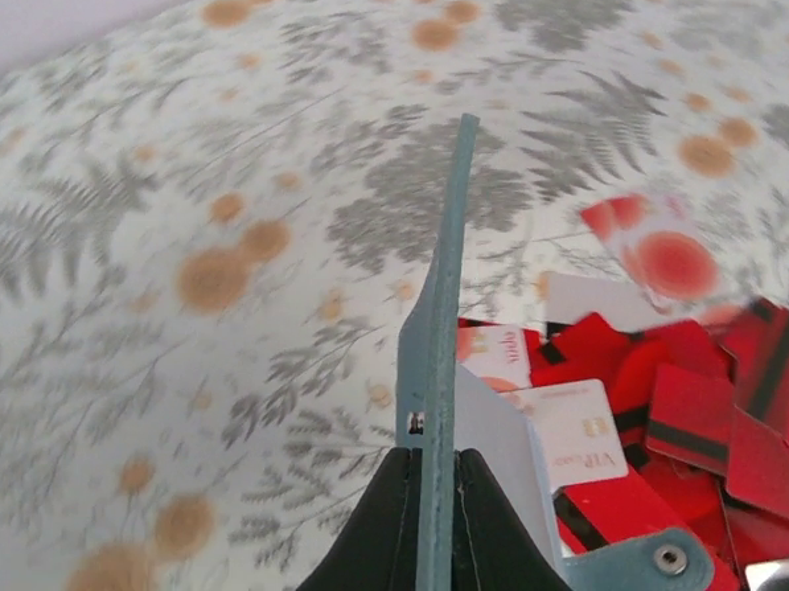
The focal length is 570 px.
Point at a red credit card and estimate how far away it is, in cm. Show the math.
Position in the image: (693, 398)
Edge pixels: (651, 411), (730, 426)
Apparent size = √((730 - 651)² + (426 - 411)²) = 80 px
Real size ≈ 4.4 cm
Distance from the camera = focal length × real size / apparent size = 570 × 4.4 / 80 = 31.4 cm
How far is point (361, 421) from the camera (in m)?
0.316
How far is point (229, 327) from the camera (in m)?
0.341
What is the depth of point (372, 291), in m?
0.357
